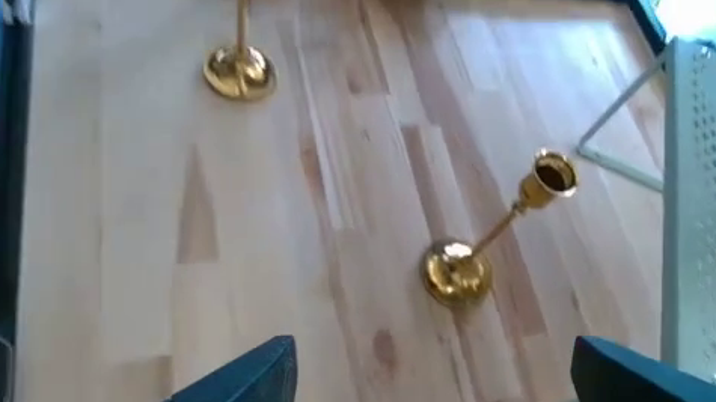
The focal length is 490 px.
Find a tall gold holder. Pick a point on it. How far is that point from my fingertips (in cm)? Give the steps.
Where the fingertips would meet: pixel (445, 353), depth: about 10.9 cm
Tall gold holder: pixel (240, 68), depth: about 44.9 cm
Ahead = object depth - fingertip depth = 44.9 - 10.9 = 34.0 cm
Right of the fingertips: about -15.6 cm
Down from the fingertips: about -20.5 cm
Total distance = sqrt(ahead^2 + right^2 + down^2) = sqrt(34.0^2 + (-15.6)^2 + (-20.5)^2) = 42.7 cm
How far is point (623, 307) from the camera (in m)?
0.475
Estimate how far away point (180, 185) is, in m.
0.400
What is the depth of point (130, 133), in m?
0.407
